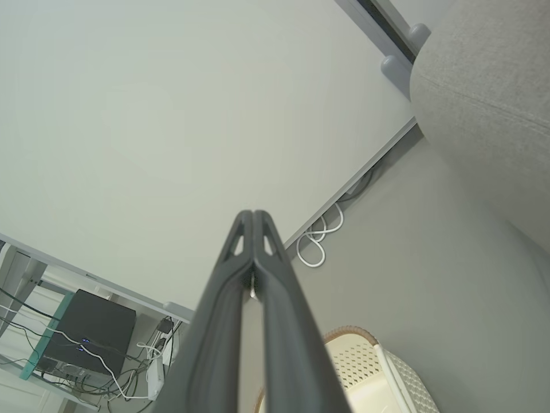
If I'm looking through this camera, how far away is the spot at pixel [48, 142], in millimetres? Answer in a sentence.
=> In this image, the depth of the spot at pixel [48, 142] is roughly 599 millimetres.
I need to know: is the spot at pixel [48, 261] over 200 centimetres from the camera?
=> No.
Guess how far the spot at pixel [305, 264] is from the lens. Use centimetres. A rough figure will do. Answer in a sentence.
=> The spot at pixel [305, 264] appears at a camera distance of 86 centimetres.
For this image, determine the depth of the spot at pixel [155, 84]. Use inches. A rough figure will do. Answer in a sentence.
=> The spot at pixel [155, 84] lies at roughly 22 inches from the camera.
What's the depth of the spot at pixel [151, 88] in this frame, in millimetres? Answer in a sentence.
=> Along the camera's viewing axis, the spot at pixel [151, 88] is 575 millimetres out.
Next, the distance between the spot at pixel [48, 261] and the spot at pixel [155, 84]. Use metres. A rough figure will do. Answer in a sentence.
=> The direct distance between the spot at pixel [48, 261] and the spot at pixel [155, 84] works out to 0.63 metres.
